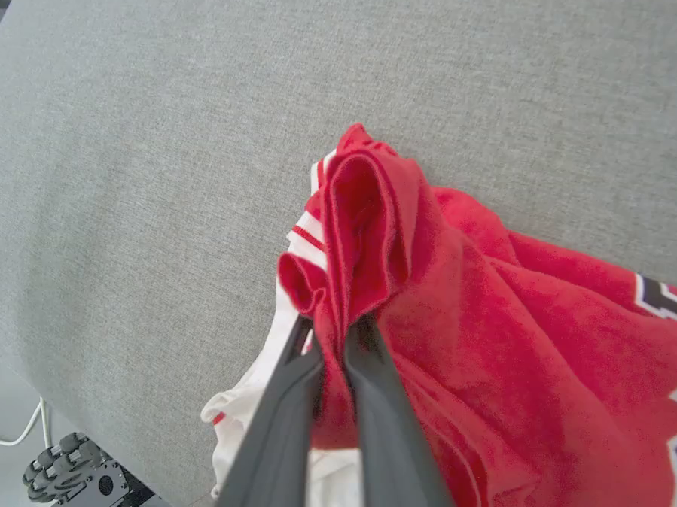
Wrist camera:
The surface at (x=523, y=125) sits 17.3 cm from the camera.
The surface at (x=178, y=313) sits 21.8 cm from the camera.
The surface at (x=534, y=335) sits 13.3 cm from the camera.
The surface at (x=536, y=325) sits 13.4 cm from the camera.
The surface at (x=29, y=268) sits 27.6 cm from the camera.
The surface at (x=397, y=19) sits 20.8 cm from the camera.
